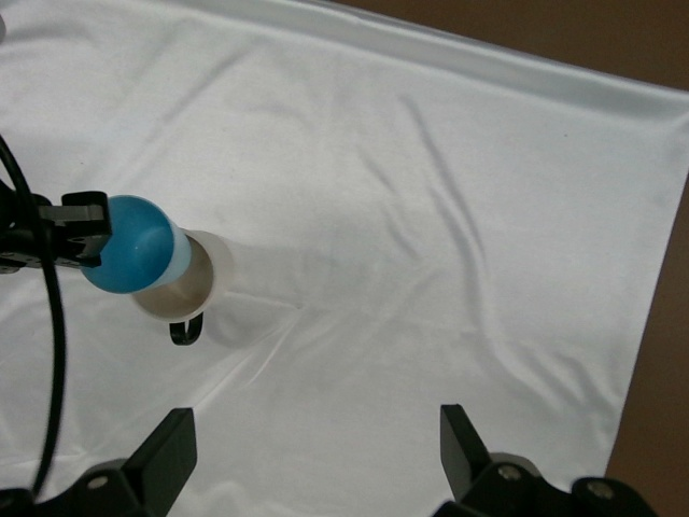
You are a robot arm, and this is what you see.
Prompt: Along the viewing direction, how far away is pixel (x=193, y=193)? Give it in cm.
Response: Approximately 48.6 cm

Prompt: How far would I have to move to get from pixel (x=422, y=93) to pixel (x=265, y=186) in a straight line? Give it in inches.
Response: Approximately 8.3 in

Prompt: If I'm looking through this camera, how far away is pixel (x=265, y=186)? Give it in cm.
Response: Approximately 48.6 cm

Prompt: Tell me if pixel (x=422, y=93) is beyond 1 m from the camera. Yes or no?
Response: No

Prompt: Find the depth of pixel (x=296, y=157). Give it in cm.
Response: Approximately 48.4 cm

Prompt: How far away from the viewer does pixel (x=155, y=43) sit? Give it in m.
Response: Approximately 0.473 m

